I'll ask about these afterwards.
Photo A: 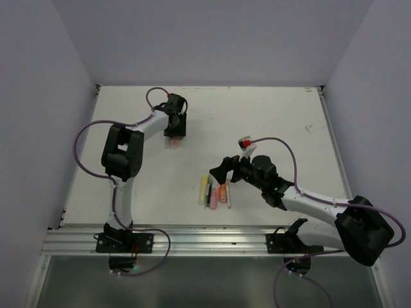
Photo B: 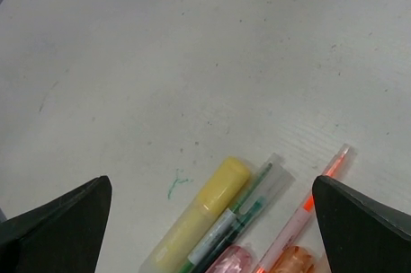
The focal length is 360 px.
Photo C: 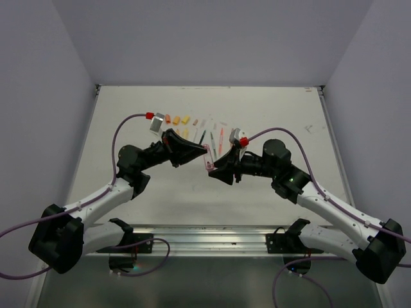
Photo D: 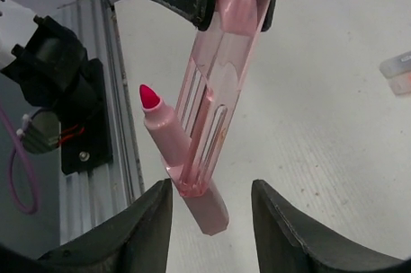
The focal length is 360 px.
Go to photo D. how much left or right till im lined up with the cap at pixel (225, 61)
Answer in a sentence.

In the left-right direction, the cap at pixel (225, 61) is displaced from the claw by 0.2 inches to the right.

